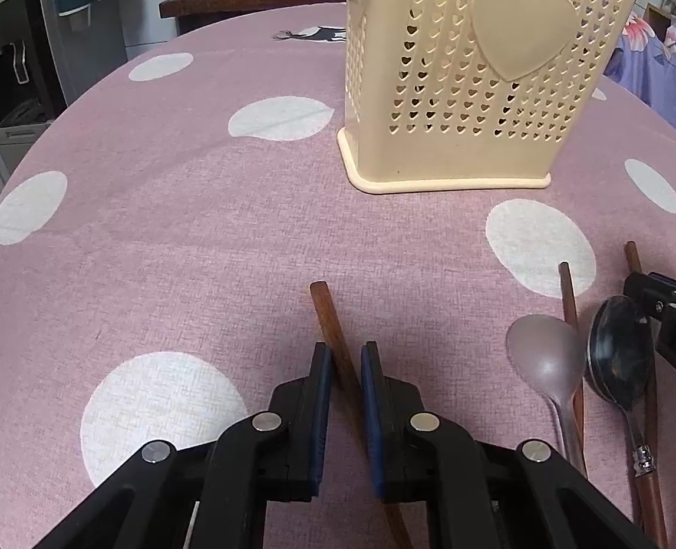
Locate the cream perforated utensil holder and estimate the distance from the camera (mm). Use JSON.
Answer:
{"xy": [474, 61], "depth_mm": 127}

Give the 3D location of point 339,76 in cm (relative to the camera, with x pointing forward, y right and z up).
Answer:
(26.8, 0.1, 16.4)

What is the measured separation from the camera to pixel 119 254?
154 mm

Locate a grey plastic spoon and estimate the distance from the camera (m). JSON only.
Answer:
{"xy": [546, 355], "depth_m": 0.128}

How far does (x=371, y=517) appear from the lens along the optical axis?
9.9 cm

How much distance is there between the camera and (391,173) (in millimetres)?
178

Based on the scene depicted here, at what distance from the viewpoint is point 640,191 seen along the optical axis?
8.33 inches

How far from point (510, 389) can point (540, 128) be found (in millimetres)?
135

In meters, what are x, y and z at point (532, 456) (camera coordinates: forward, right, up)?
(0.061, 0.041, -0.039)

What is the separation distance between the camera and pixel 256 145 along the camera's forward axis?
8.09 inches

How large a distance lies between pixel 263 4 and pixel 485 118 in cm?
59.8

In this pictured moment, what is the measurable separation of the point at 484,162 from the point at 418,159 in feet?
0.132

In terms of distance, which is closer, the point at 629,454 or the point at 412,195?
the point at 629,454

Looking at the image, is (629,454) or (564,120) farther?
(564,120)

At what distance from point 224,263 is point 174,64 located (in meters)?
0.270

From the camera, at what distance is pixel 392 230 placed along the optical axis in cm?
17.0

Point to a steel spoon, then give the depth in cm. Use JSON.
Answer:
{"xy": [617, 358], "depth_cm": 11.5}

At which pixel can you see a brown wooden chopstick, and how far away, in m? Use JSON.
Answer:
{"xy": [329, 317], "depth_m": 0.139}

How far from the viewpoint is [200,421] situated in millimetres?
115

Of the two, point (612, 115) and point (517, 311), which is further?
point (612, 115)

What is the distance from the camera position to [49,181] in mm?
187

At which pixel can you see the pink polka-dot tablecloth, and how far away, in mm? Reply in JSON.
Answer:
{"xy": [181, 219], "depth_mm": 168}
